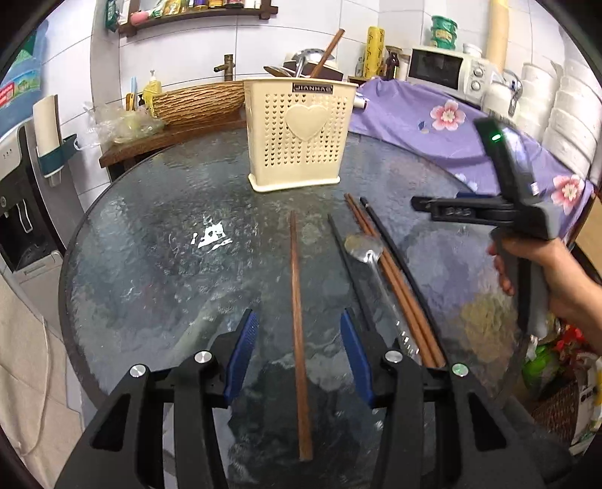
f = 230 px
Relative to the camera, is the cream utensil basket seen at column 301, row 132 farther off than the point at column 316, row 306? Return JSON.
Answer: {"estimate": true}
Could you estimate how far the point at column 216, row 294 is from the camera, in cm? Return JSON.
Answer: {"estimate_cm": 18.6}
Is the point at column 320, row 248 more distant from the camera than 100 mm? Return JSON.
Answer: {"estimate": true}
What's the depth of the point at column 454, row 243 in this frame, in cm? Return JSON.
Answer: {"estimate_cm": 26.2}
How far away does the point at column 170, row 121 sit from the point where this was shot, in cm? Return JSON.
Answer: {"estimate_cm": 63.4}
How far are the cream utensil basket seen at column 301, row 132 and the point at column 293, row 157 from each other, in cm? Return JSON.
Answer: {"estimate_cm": 3.7}
